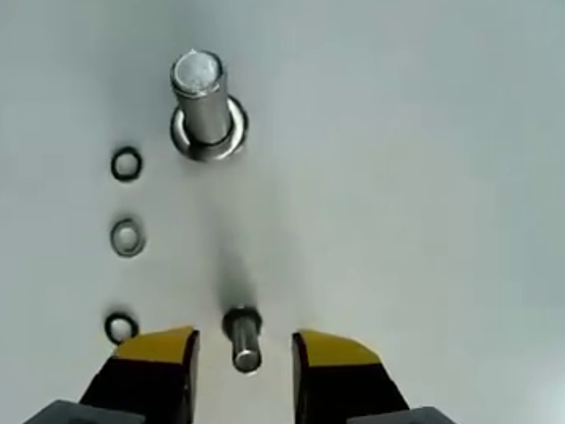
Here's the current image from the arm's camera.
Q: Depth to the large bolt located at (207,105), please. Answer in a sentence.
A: The depth of the large bolt located at (207,105) is 10.9 centimetres.
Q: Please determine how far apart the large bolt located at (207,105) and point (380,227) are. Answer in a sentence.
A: The distance separating the large bolt located at (207,105) and point (380,227) is roughly 10.8 centimetres.
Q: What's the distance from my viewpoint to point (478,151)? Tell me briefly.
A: Along the camera's viewing axis, point (478,151) is 18.6 centimetres out.
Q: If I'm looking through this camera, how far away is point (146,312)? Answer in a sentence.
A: Relative to the camera, point (146,312) sits at a depth of 15.1 centimetres.
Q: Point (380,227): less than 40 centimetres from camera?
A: yes
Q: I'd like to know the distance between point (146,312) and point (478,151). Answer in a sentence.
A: In the real scene, point (146,312) and point (478,151) are separated by 21.2 centimetres, point to point.
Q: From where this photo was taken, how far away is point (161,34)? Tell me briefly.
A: The image puts point (161,34) at a depth of 16.6 centimetres.
